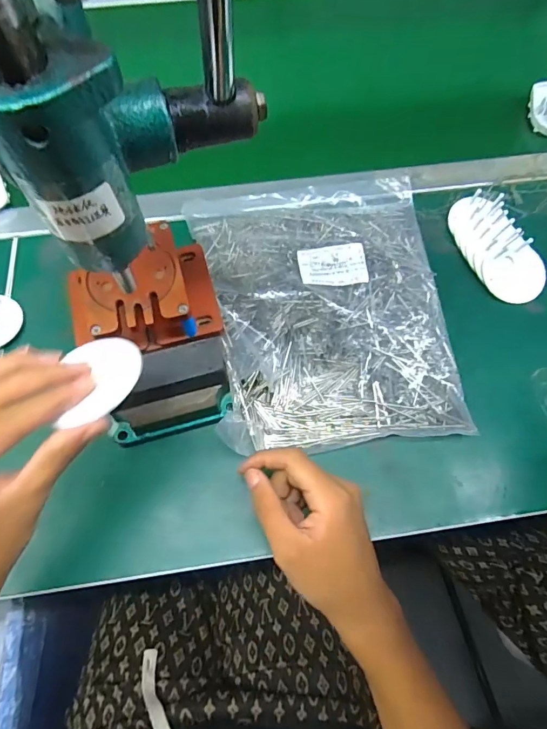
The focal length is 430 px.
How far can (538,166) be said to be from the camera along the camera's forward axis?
49.3 centimetres

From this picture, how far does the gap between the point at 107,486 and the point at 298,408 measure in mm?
173

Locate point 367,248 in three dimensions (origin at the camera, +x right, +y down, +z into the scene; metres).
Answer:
(0.086, -0.106, 0.394)

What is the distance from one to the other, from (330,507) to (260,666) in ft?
0.897

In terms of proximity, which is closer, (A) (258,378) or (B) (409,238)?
(A) (258,378)

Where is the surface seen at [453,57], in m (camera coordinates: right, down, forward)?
(0.245, -0.418, 0.585)

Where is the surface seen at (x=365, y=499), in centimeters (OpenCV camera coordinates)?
(7.5, 10.9, 35.1)

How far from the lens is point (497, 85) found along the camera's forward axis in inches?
22.00

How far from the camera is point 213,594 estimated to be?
533mm

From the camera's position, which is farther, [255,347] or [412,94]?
[412,94]

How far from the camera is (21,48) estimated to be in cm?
14.5

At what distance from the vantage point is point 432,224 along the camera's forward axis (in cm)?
46.8

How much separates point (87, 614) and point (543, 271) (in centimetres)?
67.6

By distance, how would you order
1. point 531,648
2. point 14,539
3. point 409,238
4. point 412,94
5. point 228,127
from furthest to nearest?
1. point 412,94
2. point 531,648
3. point 409,238
4. point 14,539
5. point 228,127

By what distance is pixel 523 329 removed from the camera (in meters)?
0.417

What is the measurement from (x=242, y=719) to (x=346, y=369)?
33.0 centimetres

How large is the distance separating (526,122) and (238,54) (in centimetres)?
42.1

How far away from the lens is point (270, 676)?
43.7 centimetres

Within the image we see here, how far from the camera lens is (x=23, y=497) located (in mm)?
228

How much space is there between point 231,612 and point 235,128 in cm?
49.2

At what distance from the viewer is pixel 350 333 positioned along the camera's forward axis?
37.4 centimetres

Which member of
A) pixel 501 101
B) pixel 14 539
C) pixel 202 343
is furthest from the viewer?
pixel 501 101

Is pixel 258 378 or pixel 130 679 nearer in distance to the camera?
pixel 258 378
